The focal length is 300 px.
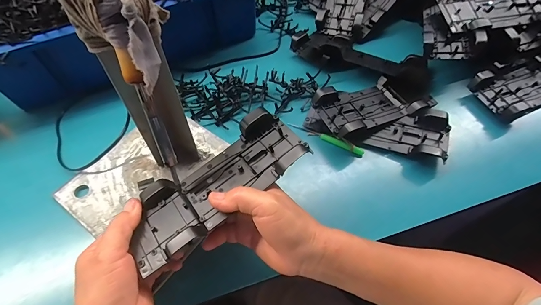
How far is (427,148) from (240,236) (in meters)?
0.260

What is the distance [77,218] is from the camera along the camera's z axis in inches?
14.56

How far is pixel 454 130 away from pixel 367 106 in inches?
5.02

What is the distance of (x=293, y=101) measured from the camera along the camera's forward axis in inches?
18.77

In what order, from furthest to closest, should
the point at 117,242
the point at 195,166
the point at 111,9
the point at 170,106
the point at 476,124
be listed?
1. the point at 476,124
2. the point at 195,166
3. the point at 170,106
4. the point at 117,242
5. the point at 111,9

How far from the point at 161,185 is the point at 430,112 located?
366 millimetres

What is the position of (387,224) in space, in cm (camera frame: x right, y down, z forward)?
(14.8, 9.1, 38.2)

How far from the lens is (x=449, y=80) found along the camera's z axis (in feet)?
1.601

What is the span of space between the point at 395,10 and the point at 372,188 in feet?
1.192

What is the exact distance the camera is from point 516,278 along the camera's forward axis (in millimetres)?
297

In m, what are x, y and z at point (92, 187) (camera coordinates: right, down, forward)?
(-0.231, 0.045, 0.393)

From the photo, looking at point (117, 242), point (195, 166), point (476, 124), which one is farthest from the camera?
point (476, 124)

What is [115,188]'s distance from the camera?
1.284 feet

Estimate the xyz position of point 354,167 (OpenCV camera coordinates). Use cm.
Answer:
(11.4, 2.1, 41.5)

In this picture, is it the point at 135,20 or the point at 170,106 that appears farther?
the point at 170,106

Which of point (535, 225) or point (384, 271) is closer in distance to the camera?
point (384, 271)

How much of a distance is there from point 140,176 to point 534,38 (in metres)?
0.621

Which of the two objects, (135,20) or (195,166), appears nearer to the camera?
(135,20)

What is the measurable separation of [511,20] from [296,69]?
0.341 m

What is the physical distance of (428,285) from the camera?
0.289 meters

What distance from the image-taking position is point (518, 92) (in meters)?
0.468

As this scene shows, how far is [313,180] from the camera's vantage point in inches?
15.89

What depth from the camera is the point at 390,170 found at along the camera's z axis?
414mm
